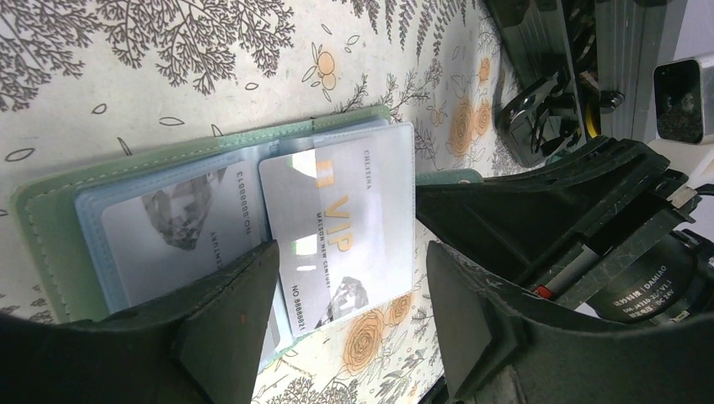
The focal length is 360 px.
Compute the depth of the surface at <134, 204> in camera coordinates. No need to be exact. 10 cm
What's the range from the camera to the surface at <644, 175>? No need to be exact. 16 cm
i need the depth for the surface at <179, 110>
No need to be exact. 12 cm
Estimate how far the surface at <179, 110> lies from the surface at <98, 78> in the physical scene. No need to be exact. 2 cm
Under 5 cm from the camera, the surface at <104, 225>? nope
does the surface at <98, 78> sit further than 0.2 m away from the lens nope
